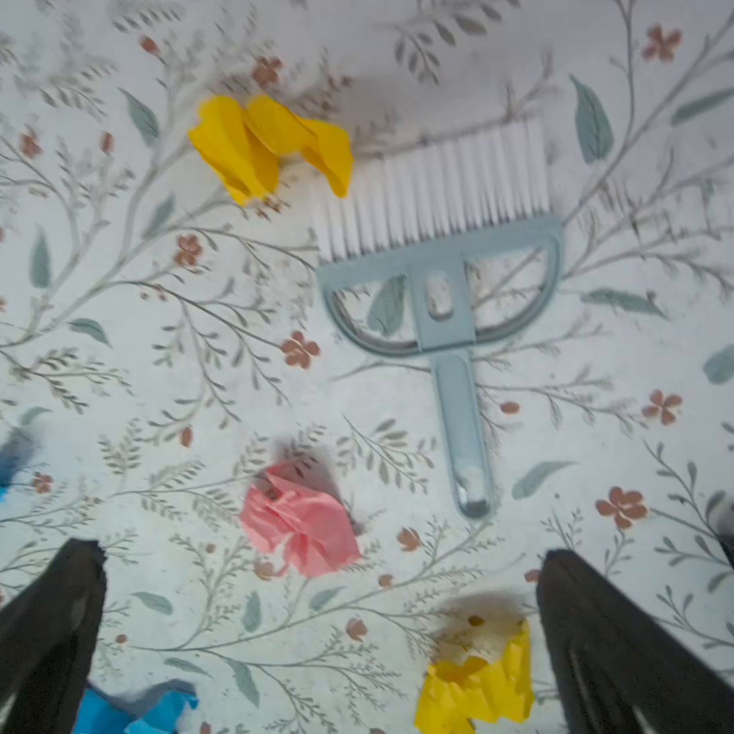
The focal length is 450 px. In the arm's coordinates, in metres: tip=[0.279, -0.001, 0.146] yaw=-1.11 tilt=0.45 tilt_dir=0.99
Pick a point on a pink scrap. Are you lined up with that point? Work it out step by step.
Pink scrap: at (297, 520)
Spot straight below the gripper: (382, 404)
Error right in the picture ≈ -0.041 m
Error up in the picture ≈ -0.055 m
Picture right, in the arm's axes = (cos(yaw), sin(yaw)) = (cos(-1.11), sin(-1.11)) = (0.445, -0.896)
Picture up, in the arm's axes = (-sin(yaw), cos(yaw)) = (0.896, 0.445)
Move = error right * picture right + error up * picture up = -0.041 * (0.445, -0.896) + (-0.055) * (0.896, 0.445) = (-0.068, 0.012) m
Target = tip + move = (0.279, -0.001) + (-0.068, 0.012) = (0.211, 0.011) m
Distance to move = sqrt((-0.068)^2 + 0.012^2) = 0.069 m
Lined up (within 0.02 m)? 0.069 >= 0.02, so no
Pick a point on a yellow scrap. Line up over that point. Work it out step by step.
Yellow scrap: at (479, 682)
Spot straight below the gripper: (382, 404)
Error right in the picture ≈ 0.046 m
Error up in the picture ≈ -0.108 m
Picture right, in the arm's axes = (cos(yaw), sin(yaw)) = (cos(-1.11), sin(-1.11)) = (0.445, -0.896)
Picture up, in the arm's axes = (-sin(yaw), cos(yaw)) = (0.896, 0.445)
Move = error right * picture right + error up * picture up = 0.046 * (0.445, -0.896) + (-0.108) * (0.896, 0.445) = (-0.076, -0.089) m
Target = tip + move = (0.279, -0.001) + (-0.076, -0.089) = (0.203, -0.090) m
Distance to move = sqrt((-0.076)^2 + (-0.089)^2) = 0.117 m
Lined up already (within 0.02 m)? 0.117 >= 0.02, so no
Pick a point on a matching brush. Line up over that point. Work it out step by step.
Matching brush: at (445, 253)
Spot straight below the gripper: (382, 404)
Error right in the picture ≈ 0.028 m
Error up in the picture ≈ 0.069 m
Picture right, in the arm's axes = (cos(yaw), sin(yaw)) = (cos(-1.11), sin(-1.11)) = (0.445, -0.896)
Picture up, in the arm's axes = (-sin(yaw), cos(yaw)) = (0.896, 0.445)
Move = error right * picture right + error up * picture up = 0.028 * (0.445, -0.896) + 0.069 * (0.896, 0.445) = (0.074, 0.006) m
Target = tip + move = (0.279, -0.001) + (0.074, 0.006) = (0.353, 0.005) m
Distance to move = sqrt(0.074^2 + 0.006^2) = 0.074 m
Lined up already (within 0.02 m)? 0.074 >= 0.02, so no
